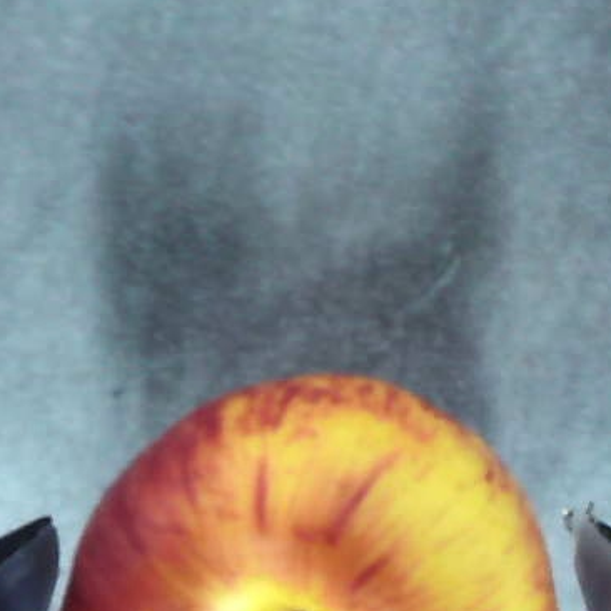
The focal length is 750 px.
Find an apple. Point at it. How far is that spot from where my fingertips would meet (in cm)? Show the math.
Where the fingertips would meet: at (326, 536), depth: about 13.4 cm
Apple: at (311, 578), depth: about 9.6 cm
Ahead = object depth - fingertip depth = 9.6 - 13.4 = -3.8 cm
Right of the fingertips: about -0.2 cm
Down from the fingertips: about -0.2 cm
Total distance = sqrt(ahead^2 + right^2 + down^2) = sqrt((-3.8)^2 + (-0.2)^2 + (-0.2)^2) = 3.8 cm
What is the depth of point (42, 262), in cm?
14.7
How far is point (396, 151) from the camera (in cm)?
13.9
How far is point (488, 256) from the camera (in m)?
0.14
